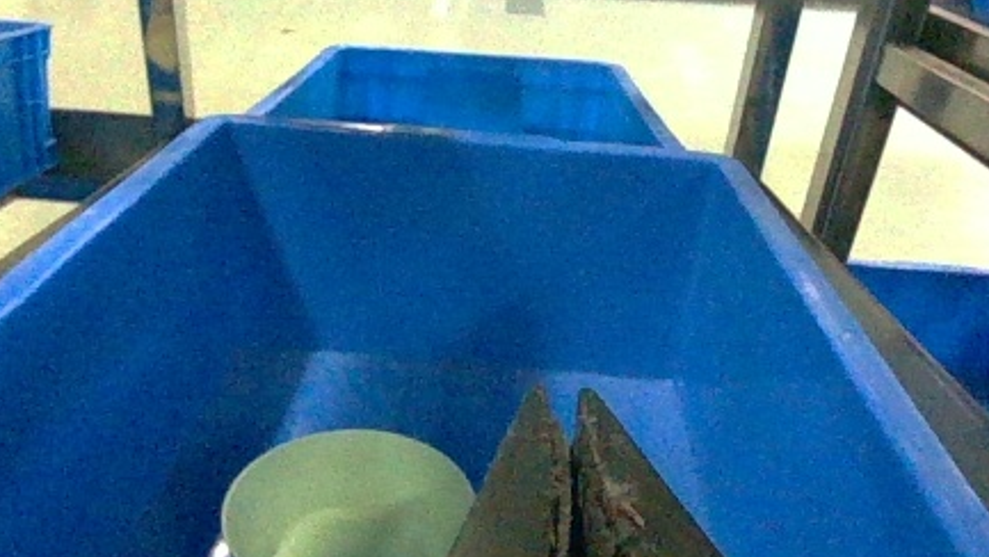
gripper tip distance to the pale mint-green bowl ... 16.7in
